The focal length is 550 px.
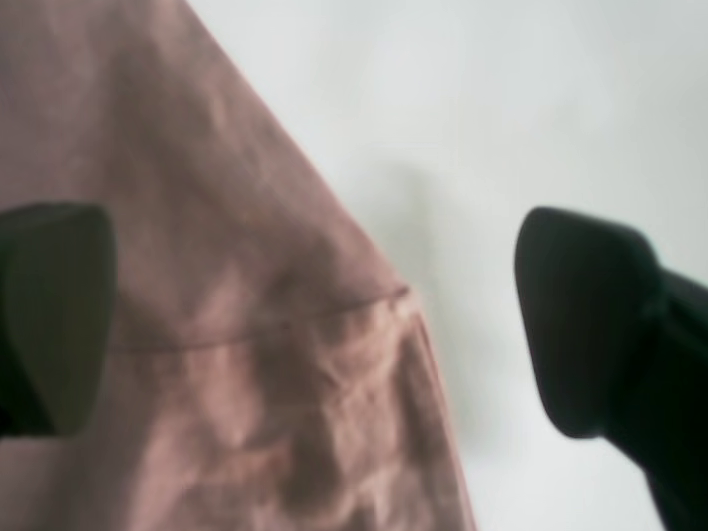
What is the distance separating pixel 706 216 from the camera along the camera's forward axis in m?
0.154

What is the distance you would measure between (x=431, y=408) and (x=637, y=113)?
0.097 metres

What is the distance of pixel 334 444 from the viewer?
152mm

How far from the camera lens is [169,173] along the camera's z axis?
0.150 m

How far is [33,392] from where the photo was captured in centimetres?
6.9

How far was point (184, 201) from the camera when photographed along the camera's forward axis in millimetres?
150

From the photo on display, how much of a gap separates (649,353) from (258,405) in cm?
11.0

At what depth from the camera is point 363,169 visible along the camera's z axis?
15.1 centimetres

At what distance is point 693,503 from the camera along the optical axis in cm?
6.4

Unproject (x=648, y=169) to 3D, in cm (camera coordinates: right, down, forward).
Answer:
(7.8, -2.6, 15.3)

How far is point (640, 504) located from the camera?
0.155m

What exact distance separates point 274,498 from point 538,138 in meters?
0.124

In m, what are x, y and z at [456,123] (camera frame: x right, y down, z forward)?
(0.027, -0.038, 0.152)

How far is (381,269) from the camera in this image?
0.498 feet

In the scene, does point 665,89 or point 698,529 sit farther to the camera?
point 665,89

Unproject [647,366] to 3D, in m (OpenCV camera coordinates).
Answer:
(0.036, 0.012, 0.070)

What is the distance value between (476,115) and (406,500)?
108 mm

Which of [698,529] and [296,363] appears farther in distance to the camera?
[296,363]

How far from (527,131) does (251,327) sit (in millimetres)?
93

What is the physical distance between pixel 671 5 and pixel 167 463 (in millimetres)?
186

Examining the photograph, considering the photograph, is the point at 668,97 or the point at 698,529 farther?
the point at 668,97
